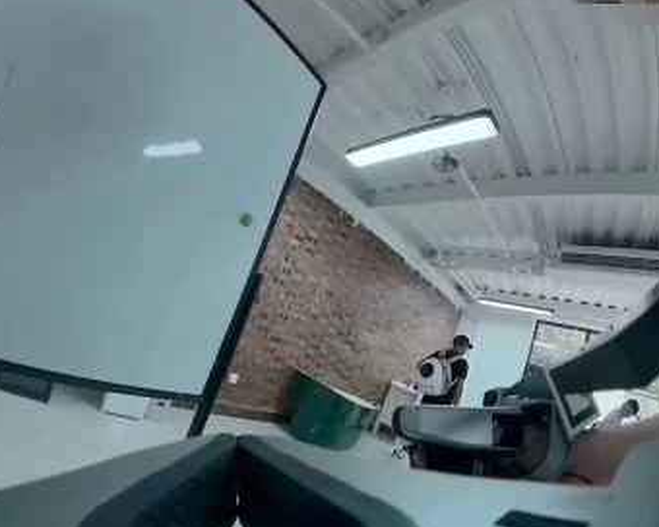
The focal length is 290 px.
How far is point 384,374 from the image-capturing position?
478.5 centimetres

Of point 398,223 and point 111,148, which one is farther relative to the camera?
point 398,223

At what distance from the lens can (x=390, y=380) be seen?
492.0cm

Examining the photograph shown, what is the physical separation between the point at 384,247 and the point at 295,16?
10.638 feet

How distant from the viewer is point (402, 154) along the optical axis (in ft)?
8.62

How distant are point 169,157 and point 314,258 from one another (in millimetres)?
3076

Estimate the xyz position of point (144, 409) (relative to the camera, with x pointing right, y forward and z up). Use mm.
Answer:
(-1283, 1662, -1077)

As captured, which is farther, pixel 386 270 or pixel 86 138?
pixel 386 270

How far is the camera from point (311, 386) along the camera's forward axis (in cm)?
327.7

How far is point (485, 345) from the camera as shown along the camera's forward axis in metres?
6.17

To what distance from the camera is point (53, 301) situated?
359mm

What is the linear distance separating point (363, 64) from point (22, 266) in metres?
2.47

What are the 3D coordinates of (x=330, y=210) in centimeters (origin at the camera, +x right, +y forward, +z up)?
(2.3, 377.0, 67.4)

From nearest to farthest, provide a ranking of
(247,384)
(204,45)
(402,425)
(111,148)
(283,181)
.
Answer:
1. (402,425)
2. (111,148)
3. (204,45)
4. (283,181)
5. (247,384)

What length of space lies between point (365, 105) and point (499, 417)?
3042 millimetres

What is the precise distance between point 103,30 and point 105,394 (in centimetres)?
213.7

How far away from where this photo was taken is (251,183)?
0.70 m

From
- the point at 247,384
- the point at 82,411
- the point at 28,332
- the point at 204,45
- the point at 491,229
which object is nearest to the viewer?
the point at 28,332

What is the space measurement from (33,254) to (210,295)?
0.39 meters

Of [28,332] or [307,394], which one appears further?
[307,394]

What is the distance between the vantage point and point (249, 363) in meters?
2.98

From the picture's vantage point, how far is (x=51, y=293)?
14.02 inches

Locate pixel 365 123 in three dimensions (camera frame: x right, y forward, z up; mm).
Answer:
(420, 3022, 1454)
